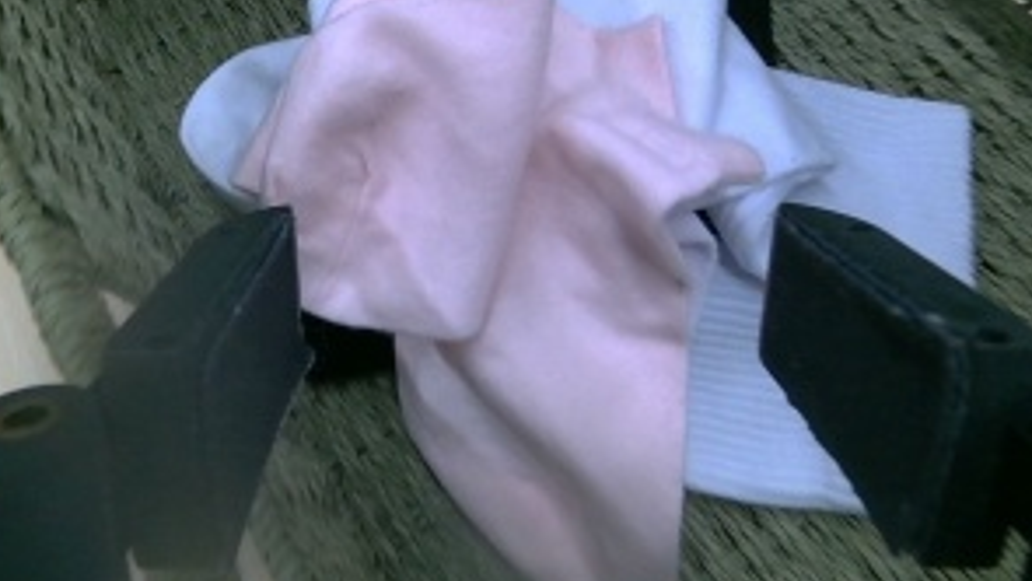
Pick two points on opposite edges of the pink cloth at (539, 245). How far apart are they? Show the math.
Real span ≈ 9.0 cm
Edges: (400, 354), (688, 131)
Span in the image = √((688 − 400)² + (354 − 131)²) = 364 px
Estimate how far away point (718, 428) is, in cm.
20.0
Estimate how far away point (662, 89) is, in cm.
20.0
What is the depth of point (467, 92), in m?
0.165
